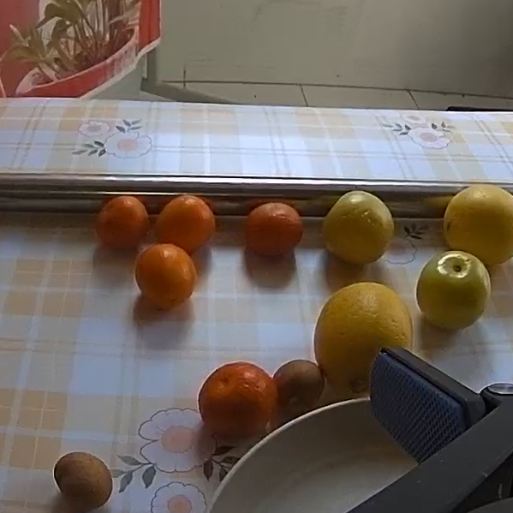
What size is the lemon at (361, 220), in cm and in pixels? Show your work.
True size ≈ 4.5 cm
Edge pixels: (342, 258), (374, 196)
Size in pixels = √((374 - 342)² + (258 - 196)²) = 70 px
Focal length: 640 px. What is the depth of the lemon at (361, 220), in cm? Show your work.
Depth = focal length × true size / size in pixels = 640 × 4.5 / 70 = 41.1 cm
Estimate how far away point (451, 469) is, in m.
0.072
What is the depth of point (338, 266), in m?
0.411
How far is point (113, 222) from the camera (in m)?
0.408
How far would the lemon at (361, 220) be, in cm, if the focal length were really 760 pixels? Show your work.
Depth = focal length × true size / size in pixels = 760 × 4.5 / 70 = 48.9 cm
